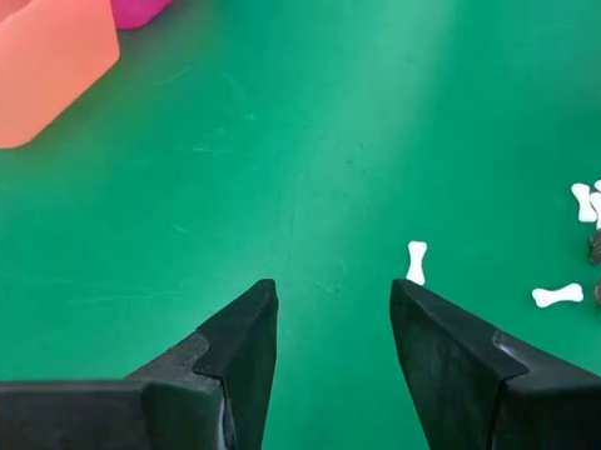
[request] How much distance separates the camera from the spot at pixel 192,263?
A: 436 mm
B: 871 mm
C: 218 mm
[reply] C
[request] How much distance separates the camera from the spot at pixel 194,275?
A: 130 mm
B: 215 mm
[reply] B
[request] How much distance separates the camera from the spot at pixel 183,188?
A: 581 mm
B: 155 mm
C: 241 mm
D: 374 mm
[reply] C
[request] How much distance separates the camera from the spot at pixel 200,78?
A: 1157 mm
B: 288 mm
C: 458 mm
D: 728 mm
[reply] B
